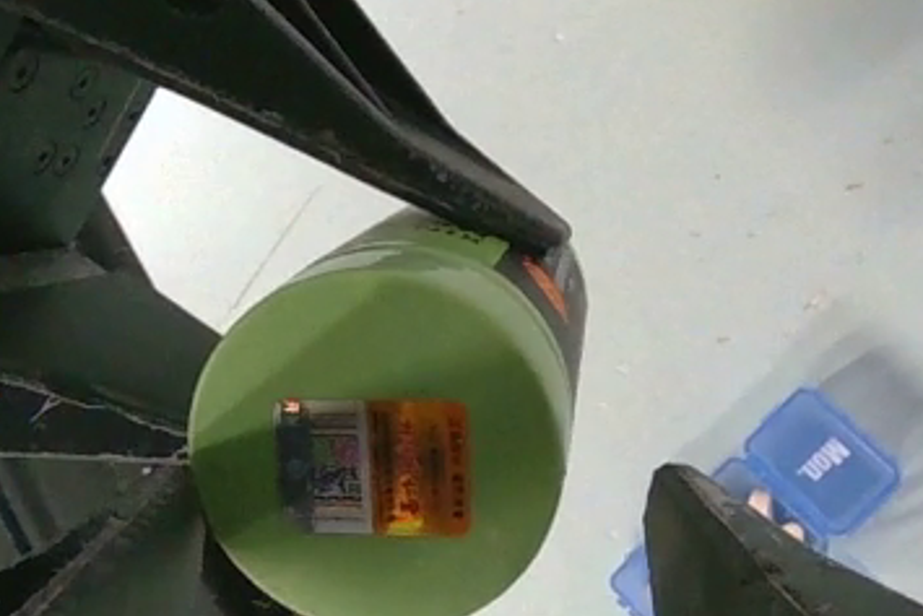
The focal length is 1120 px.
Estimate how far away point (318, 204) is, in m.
0.403
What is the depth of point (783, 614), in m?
0.093
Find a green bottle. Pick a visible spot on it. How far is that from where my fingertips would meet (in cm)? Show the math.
Where the fingertips would meet: at (423, 484), depth ≈ 14.9 cm
Green bottle: at (391, 378), depth ≈ 13.9 cm
Forward = object depth − fingertip depth = 13.9 − 14.9 = -1.0 cm
Right of the fingertips ≈ -0.4 cm
Down from the fingertips ≈ -1.4 cm
Total distance = √(forward² + right² + down²) = √((-1.0)² + (-0.4)² + (-1.4)²) = 1.8 cm
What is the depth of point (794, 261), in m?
0.354
